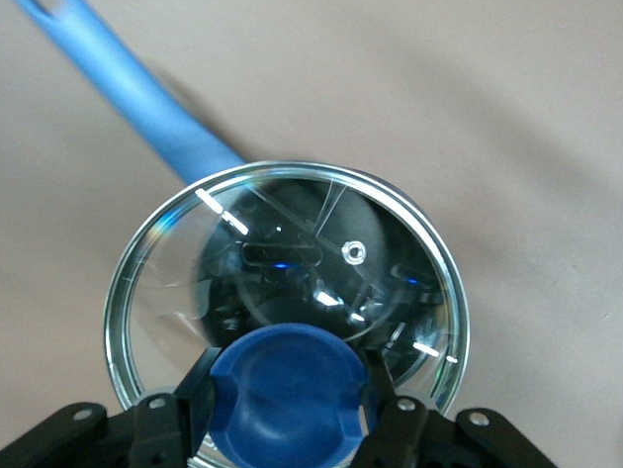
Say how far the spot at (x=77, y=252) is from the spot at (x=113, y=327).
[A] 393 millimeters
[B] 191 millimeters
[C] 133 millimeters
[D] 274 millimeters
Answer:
[B]
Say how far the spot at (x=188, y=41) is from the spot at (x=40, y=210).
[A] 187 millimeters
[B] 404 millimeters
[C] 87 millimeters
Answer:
[A]
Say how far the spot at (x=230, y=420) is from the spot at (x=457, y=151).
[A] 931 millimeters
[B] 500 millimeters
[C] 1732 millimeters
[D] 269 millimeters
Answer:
[D]
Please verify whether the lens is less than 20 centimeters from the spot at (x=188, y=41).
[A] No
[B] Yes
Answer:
[A]
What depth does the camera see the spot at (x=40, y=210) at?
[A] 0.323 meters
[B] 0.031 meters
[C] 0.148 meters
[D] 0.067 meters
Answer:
[A]
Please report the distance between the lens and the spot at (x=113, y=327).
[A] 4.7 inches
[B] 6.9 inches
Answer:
[B]
